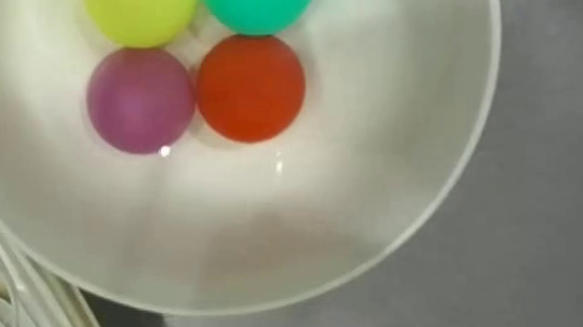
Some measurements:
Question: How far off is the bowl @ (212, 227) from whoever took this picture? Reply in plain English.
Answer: In this image, the depth of the bowl @ (212, 227) is roughly 13.6 in.

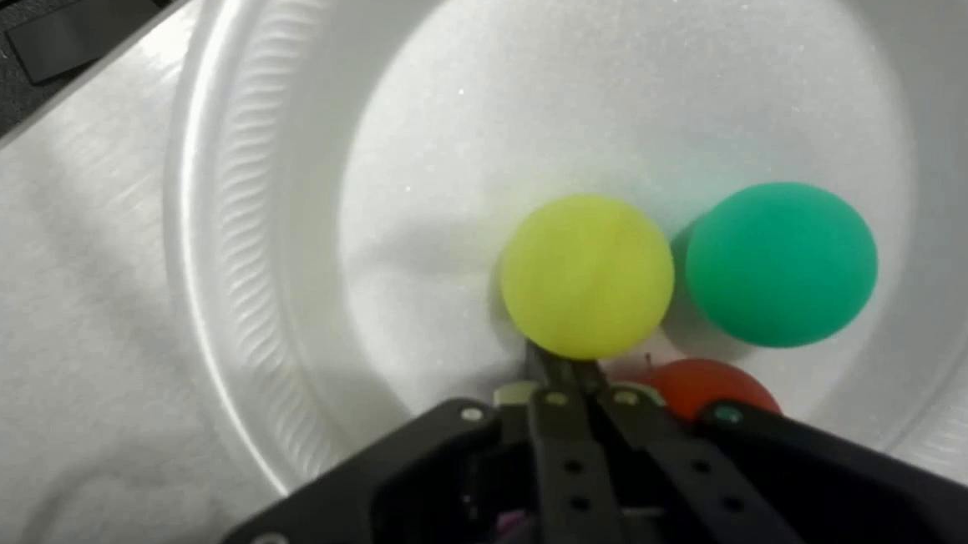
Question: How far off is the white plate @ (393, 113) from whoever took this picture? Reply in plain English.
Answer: In this image, the depth of the white plate @ (393, 113) is roughly 6.1 in.

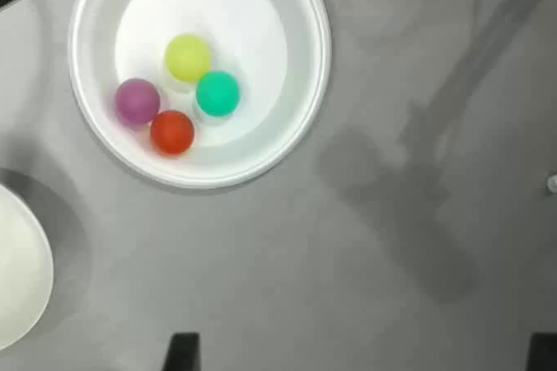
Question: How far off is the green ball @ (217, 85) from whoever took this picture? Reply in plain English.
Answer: In this image, the depth of the green ball @ (217, 85) is roughly 20.3 in.

